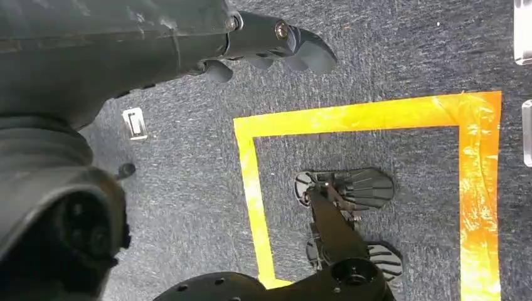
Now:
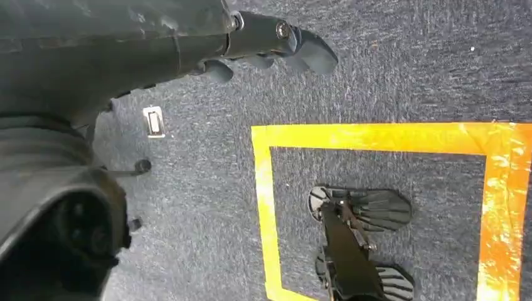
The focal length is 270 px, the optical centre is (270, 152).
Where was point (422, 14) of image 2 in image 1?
out of view
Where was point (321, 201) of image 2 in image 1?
[307, 186]
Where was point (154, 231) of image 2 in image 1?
[143, 235]
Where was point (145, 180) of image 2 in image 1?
[131, 183]
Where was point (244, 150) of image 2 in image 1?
[228, 143]
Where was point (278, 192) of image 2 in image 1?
[264, 182]
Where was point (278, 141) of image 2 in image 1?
[260, 131]
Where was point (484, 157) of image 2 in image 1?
[457, 128]
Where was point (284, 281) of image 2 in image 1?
[277, 271]
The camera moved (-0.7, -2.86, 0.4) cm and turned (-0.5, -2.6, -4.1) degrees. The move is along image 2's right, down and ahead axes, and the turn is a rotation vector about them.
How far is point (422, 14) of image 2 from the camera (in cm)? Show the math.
In image 1: out of view, so can't triangulate
Depth: about 40.0 cm
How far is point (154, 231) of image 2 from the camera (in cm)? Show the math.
In image 1: (143, 235)
Lens distortion: small
Corrected for the turn = (143, 235) rotated by (0.5, 2.6, 4.1) degrees = (153, 222)
Parallax in y = 222 - 231 = -9 px, too small to triangulate
Depth: about 90.3 cm
